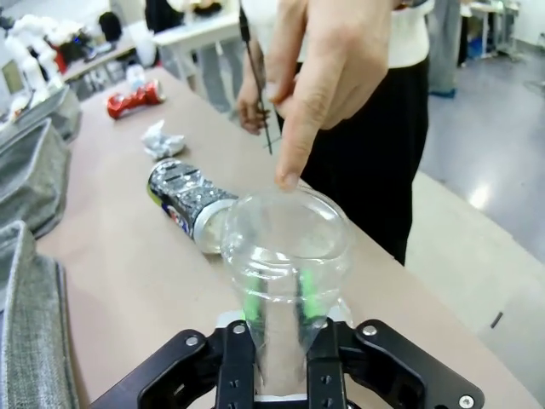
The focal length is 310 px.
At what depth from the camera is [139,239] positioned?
0.989 ft

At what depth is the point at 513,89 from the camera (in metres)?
2.205

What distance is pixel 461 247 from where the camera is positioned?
1.195m

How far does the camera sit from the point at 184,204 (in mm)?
252

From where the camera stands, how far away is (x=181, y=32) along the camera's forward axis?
1.607 metres

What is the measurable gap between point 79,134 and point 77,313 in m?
0.534

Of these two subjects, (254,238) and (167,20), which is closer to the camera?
(254,238)

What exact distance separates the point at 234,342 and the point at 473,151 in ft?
6.699

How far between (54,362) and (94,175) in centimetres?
33.3

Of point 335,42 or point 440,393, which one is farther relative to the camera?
point 335,42

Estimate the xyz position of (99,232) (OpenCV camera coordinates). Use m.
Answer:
(-0.199, 0.025, 0.324)

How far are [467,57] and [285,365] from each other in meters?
4.082

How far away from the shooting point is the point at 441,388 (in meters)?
0.068

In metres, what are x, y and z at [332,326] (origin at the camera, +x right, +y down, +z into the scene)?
(0.022, 0.041, 0.103)

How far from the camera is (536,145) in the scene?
1.541 m

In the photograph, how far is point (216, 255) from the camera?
10.52 inches

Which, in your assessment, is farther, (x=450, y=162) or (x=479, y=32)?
(x=479, y=32)

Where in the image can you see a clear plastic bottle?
(284, 234)
